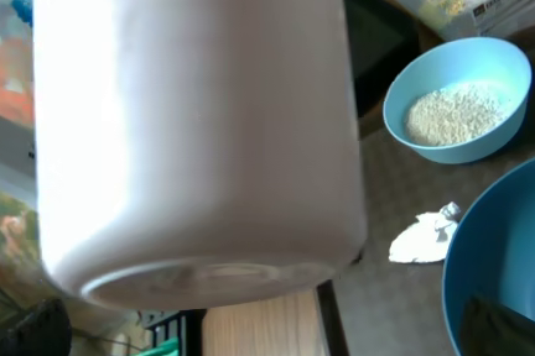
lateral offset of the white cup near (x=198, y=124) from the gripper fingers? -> 0.8 centimeters to the left
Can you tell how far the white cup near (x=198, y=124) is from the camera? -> about 5.9 centimeters
